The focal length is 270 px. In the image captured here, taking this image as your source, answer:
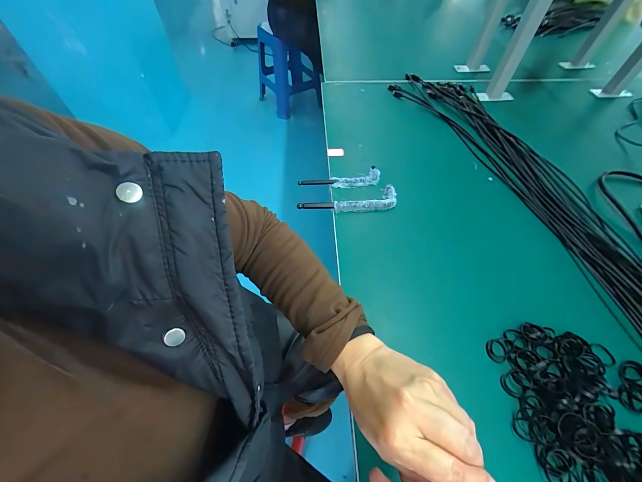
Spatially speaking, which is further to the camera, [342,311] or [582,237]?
[582,237]

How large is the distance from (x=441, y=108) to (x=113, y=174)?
71.3 cm

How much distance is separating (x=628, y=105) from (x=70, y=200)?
1.127 metres

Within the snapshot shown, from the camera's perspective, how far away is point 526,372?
32.0 cm

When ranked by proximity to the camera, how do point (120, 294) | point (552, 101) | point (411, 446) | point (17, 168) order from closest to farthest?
point (17, 168) < point (120, 294) < point (411, 446) < point (552, 101)

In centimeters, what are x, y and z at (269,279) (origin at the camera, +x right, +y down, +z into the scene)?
(-5.9, 4.4, 30.9)

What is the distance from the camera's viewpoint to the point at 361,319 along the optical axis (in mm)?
267

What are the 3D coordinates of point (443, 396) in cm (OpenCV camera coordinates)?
(8.9, 11.3, 19.7)

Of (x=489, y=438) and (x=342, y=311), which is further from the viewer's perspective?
(x=489, y=438)

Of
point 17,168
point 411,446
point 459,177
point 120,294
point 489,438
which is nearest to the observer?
point 17,168

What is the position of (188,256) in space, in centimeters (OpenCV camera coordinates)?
(-6.6, 0.8, 13.6)

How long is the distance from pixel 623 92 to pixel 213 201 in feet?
3.462

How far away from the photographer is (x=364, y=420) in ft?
0.671

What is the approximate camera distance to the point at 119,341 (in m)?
0.139

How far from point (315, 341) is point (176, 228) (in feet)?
0.542

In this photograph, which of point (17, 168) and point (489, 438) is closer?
point (17, 168)

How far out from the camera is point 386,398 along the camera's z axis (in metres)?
0.195

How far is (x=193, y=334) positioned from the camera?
15.9cm

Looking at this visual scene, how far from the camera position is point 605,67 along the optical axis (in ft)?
2.607

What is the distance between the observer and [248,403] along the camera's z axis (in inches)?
7.43

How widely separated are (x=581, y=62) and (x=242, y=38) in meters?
2.302

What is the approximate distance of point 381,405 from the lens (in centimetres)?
19.4

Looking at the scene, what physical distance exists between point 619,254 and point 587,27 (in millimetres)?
1006
